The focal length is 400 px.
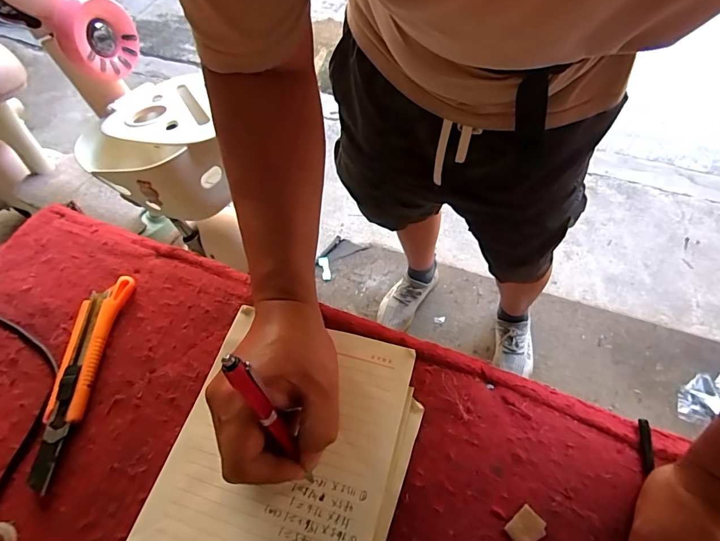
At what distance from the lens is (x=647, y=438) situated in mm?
320

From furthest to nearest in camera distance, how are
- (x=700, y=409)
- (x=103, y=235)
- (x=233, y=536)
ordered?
1. (x=700, y=409)
2. (x=103, y=235)
3. (x=233, y=536)

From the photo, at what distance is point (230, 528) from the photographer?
0.31 metres

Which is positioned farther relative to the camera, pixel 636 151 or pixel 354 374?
pixel 636 151

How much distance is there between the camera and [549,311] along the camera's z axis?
1.24m

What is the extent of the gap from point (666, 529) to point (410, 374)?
0.20 m

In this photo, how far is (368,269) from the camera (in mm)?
1370

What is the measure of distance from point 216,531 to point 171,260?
264mm

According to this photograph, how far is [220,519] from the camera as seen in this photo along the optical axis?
0.31 meters

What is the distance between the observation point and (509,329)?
1108 millimetres

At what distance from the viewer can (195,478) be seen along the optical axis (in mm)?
329

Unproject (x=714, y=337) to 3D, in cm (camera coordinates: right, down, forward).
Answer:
(104.0, 19.5, 114.9)

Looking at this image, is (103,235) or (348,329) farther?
(103,235)

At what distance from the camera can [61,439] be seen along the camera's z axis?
1.129 ft

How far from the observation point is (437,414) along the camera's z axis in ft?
1.12

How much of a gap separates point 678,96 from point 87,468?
236.5cm

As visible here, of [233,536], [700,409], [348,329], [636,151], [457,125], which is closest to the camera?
[233,536]

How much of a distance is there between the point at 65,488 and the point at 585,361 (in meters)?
1.23

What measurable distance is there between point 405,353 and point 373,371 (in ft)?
0.11

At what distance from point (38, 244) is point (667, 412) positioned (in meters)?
1.41

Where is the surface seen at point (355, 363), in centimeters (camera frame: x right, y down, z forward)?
(-0.3, 8.3, 36.0)

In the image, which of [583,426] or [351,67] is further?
[351,67]

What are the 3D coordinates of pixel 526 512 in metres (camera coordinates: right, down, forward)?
(0.126, 0.182, 0.303)
